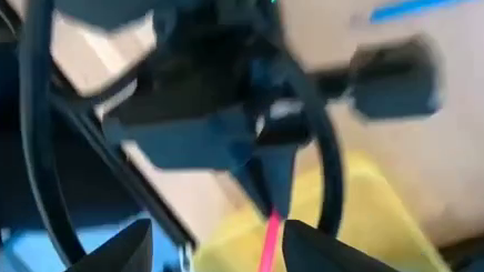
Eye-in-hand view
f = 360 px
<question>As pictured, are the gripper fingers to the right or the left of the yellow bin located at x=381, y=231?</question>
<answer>left</answer>
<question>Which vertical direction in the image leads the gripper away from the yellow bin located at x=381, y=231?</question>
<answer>up</answer>
